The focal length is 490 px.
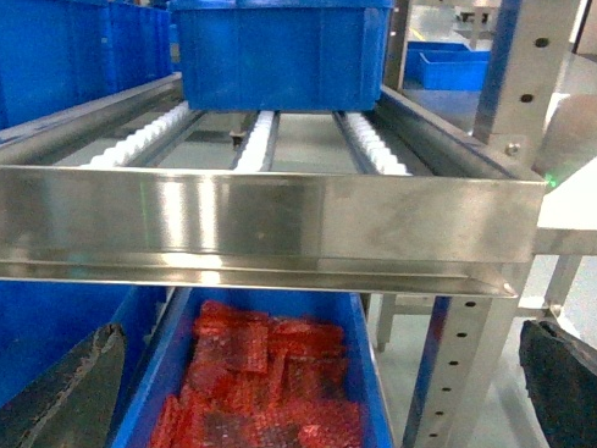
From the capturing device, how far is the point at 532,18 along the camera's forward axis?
429mm

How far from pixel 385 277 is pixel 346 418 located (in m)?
0.44

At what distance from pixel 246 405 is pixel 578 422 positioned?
756 millimetres

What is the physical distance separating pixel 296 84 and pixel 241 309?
472 millimetres

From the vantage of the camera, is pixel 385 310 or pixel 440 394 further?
pixel 385 310

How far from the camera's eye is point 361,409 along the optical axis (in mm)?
750

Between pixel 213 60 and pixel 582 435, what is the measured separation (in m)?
0.80

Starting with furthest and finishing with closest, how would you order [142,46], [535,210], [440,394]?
[142,46]
[440,394]
[535,210]

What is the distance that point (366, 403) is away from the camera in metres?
0.70

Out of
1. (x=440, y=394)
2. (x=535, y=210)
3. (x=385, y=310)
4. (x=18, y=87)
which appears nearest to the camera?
(x=535, y=210)

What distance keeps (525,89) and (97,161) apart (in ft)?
1.30

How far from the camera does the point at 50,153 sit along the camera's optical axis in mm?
523

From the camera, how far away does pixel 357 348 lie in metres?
0.83

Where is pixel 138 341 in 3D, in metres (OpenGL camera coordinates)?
(-0.334, -0.245, -1.002)

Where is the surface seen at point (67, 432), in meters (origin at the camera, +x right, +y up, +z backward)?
(-0.036, -0.033, -0.075)

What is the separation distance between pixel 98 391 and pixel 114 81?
2.881 ft

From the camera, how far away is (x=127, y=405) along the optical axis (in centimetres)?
84.9

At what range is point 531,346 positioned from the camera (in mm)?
100

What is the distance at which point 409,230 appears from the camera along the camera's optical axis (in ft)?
1.23

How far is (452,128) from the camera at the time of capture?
54.9 cm

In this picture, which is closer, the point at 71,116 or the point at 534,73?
the point at 534,73

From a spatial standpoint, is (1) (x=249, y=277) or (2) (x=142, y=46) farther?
(2) (x=142, y=46)

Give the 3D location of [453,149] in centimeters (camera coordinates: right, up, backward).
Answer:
(15.7, 7.6, -50.9)
